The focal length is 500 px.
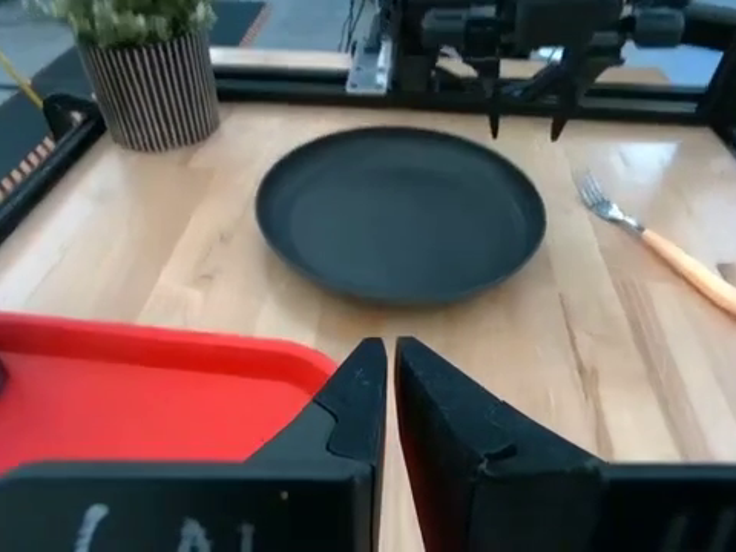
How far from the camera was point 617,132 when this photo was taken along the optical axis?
0.601 m

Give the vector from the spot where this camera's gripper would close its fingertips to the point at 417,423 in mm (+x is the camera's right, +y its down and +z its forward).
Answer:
(4, 4, -27)

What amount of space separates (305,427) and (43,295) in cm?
41.4

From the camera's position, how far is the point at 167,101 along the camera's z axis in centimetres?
51.6

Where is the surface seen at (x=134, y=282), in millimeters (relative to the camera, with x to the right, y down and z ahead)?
(-196, 6, 404)

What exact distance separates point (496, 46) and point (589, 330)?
0.227 meters

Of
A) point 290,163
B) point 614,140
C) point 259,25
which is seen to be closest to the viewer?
point 290,163

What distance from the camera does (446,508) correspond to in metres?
0.070

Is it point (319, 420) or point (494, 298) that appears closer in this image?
point (319, 420)

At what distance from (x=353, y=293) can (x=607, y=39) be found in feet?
0.848

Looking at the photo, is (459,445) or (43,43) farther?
(43,43)

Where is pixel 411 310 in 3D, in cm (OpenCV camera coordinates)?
(3.3, 2.7, 39.1)

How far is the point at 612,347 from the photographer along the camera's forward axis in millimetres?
371

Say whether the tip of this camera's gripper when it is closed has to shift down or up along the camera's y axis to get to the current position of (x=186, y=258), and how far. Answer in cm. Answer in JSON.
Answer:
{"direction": "up", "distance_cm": 3.6}

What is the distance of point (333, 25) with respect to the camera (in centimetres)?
308.3

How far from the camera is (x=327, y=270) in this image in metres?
0.409

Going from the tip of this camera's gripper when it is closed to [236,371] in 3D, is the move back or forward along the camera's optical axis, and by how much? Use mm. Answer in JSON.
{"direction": "forward", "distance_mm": 228}

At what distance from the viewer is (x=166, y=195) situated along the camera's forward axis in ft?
1.618

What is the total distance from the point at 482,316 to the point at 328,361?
131 mm

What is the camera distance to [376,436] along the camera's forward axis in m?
0.067

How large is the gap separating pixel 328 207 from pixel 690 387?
31.8 cm

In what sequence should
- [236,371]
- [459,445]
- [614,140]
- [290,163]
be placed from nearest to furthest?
[459,445], [236,371], [290,163], [614,140]

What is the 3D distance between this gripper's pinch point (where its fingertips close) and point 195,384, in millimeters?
261

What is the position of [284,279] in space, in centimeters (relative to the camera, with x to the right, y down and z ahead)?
(-7.0, 0.3, 41.2)

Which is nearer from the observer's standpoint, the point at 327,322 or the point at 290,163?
the point at 327,322

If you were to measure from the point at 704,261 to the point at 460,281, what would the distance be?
0.220 meters

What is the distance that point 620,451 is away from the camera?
0.312 meters
